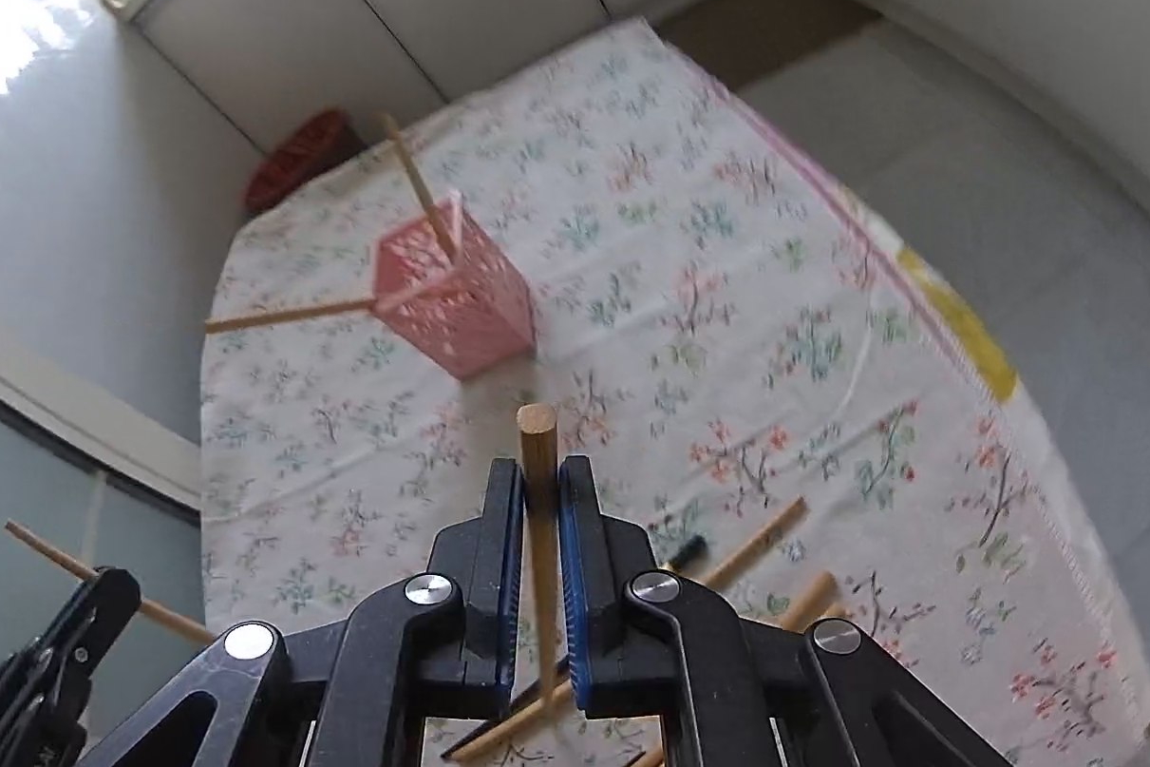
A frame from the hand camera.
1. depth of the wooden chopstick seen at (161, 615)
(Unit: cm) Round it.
approx. 15 cm
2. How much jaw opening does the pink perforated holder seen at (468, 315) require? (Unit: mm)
approx. 92 mm
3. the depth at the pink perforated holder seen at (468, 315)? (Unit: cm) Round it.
approx. 38 cm
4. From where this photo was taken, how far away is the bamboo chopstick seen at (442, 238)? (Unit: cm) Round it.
approx. 35 cm
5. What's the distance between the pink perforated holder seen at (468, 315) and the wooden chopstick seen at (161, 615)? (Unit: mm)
approx. 262 mm
